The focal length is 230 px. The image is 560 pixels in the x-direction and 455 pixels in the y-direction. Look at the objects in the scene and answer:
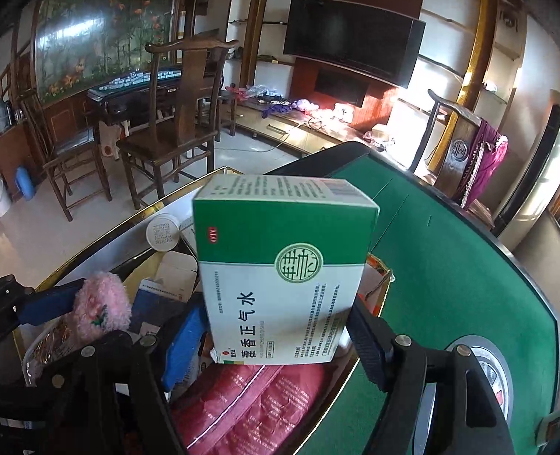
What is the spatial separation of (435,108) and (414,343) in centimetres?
101.2

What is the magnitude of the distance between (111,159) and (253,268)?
7.712 feet

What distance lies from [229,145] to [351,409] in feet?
7.228

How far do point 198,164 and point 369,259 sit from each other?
168.8 centimetres

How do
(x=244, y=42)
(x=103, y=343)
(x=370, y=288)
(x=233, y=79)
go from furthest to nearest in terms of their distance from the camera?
1. (x=233, y=79)
2. (x=244, y=42)
3. (x=370, y=288)
4. (x=103, y=343)

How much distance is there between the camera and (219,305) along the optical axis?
9.2cm

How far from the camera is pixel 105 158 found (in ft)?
5.507

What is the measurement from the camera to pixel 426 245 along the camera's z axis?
315 mm

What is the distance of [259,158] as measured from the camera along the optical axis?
1931 millimetres

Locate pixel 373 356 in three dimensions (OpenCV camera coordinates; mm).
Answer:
(35, 47, 69)

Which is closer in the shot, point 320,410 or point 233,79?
point 320,410

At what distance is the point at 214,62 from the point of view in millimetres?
2245

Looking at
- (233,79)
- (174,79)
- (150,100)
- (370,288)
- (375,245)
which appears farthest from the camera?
(233,79)

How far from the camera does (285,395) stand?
0.116 m

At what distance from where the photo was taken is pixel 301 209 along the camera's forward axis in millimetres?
77

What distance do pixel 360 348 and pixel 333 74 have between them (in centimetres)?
230.6

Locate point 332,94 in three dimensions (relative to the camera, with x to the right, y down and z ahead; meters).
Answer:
(0.517, -1.293, 1.895)

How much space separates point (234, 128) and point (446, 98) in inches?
81.52

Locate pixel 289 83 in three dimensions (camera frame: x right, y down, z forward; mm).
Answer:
(112, -1542, 2086)

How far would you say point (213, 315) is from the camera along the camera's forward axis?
3.70 inches

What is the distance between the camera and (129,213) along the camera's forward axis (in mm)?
1238

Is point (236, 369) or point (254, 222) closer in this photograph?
point (254, 222)

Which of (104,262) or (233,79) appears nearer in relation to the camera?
(104,262)
